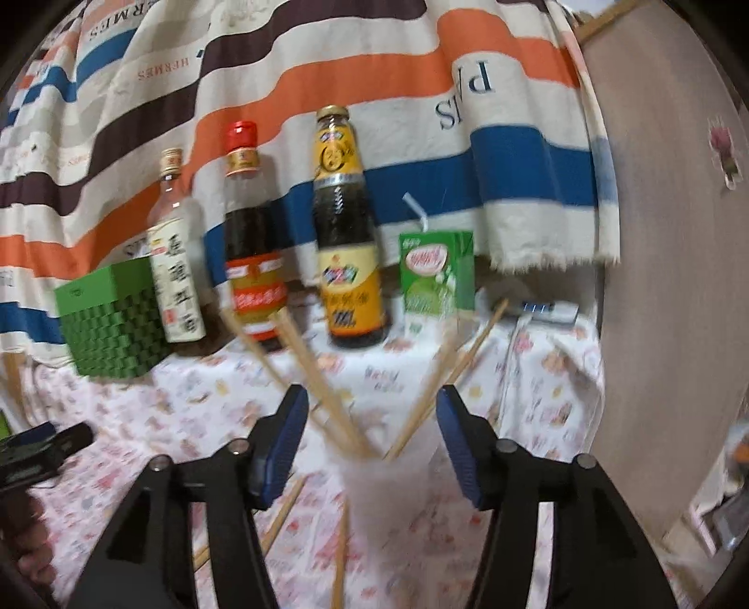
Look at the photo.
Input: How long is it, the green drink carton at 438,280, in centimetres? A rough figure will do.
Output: At its longest, the green drink carton at 438,280 measures roughly 10 cm.
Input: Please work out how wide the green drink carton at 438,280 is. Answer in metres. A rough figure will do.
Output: The physical width of the green drink carton at 438,280 comes out to 0.07 m.
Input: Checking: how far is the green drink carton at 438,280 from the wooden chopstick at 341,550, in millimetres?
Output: A straight line from the green drink carton at 438,280 to the wooden chopstick at 341,550 would be 262 mm long.
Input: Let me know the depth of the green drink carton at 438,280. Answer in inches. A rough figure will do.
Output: Seen from the camera, the green drink carton at 438,280 lies at a depth of 10 in.
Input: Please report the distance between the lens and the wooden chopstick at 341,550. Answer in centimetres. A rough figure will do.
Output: The wooden chopstick at 341,550 appears at a camera distance of 19 cm.
